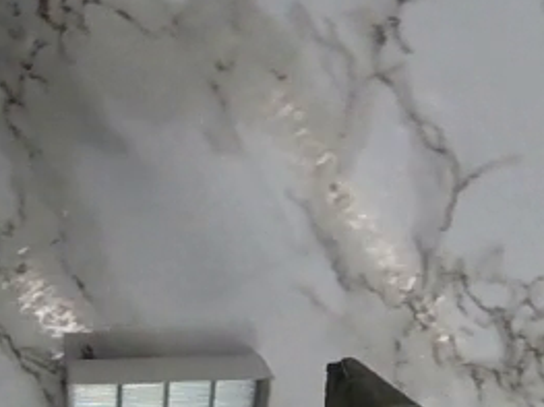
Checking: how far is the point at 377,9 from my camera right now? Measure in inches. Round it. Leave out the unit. 8
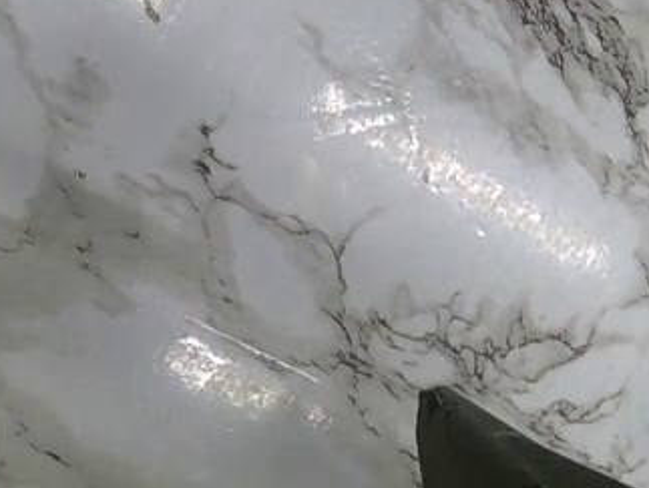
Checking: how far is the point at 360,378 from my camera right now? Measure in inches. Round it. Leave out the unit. 10
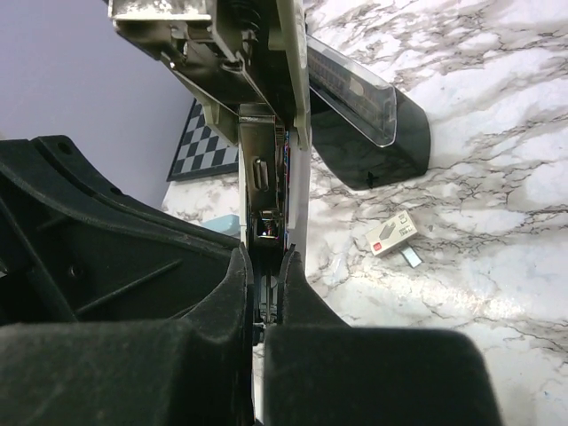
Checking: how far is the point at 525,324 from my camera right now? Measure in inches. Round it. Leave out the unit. 11
